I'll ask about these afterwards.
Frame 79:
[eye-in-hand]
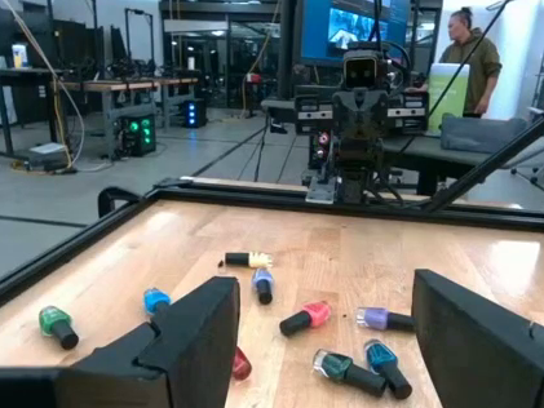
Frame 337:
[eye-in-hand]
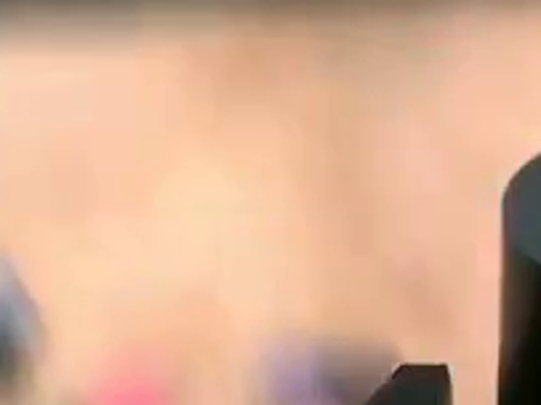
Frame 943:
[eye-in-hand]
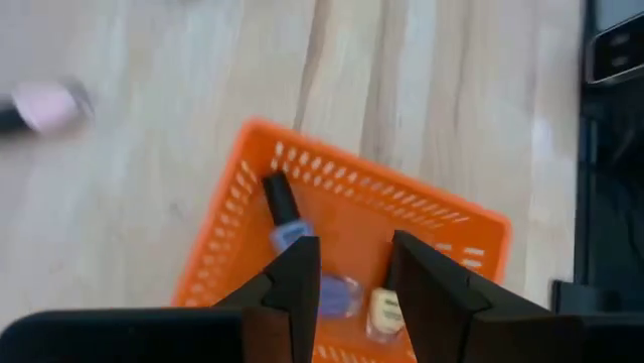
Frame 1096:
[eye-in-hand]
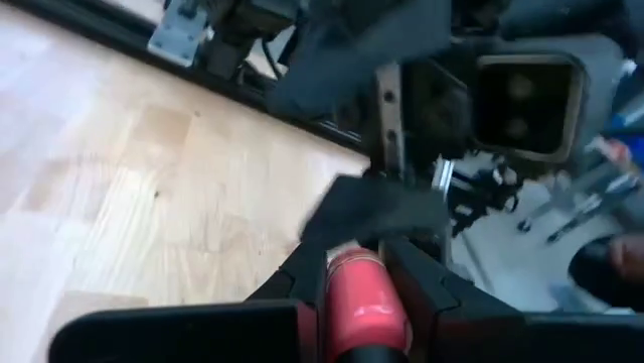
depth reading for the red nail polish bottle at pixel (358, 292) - 7.0 cm
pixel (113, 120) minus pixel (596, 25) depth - 14.0 cm
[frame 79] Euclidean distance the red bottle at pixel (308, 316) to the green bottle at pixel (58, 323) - 23.3 cm
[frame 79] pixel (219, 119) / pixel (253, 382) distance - 530.5 cm
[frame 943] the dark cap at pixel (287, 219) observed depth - 18.6 cm
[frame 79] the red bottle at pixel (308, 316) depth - 41.3 cm
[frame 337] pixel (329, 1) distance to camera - 55.4 cm
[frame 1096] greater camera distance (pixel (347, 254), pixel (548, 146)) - pixel (548, 146)
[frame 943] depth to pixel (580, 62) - 27.7 cm
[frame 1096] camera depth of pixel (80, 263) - 21.2 cm
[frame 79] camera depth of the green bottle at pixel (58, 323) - 38.6 cm
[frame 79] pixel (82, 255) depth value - 55.8 cm
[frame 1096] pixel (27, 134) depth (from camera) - 24.9 cm
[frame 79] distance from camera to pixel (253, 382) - 34.1 cm
